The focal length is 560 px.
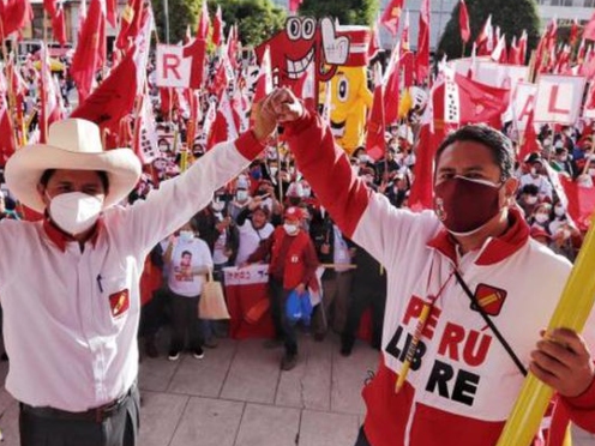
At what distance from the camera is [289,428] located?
197 inches

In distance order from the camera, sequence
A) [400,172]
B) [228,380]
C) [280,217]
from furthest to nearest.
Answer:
[400,172], [280,217], [228,380]

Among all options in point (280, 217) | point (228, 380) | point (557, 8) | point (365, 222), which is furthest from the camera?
point (557, 8)

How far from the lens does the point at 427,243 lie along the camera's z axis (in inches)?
85.1

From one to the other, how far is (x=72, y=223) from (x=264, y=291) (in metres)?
4.71

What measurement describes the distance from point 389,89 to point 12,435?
297 inches

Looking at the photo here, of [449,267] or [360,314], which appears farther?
[360,314]

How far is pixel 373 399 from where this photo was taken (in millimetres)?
2214

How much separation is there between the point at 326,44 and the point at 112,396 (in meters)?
4.19

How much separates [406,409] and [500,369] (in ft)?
1.21

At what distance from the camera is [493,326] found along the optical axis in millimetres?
1922

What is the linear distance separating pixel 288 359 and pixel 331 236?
1.74 m

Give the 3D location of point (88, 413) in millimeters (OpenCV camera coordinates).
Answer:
(-886, 806, 2258)

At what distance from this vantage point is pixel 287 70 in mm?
4980

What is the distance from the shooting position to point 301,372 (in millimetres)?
6098

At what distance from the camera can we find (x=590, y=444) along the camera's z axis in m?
5.15

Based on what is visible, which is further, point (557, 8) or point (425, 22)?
point (557, 8)

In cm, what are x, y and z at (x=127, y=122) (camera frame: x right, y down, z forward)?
(-228, -135, 737)

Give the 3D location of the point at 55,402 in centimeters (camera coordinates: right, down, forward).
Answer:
(-100, 75, 220)

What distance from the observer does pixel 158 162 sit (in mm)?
10465

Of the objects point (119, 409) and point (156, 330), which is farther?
point (156, 330)

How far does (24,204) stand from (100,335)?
2.43 ft

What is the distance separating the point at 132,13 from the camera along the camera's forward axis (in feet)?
24.8
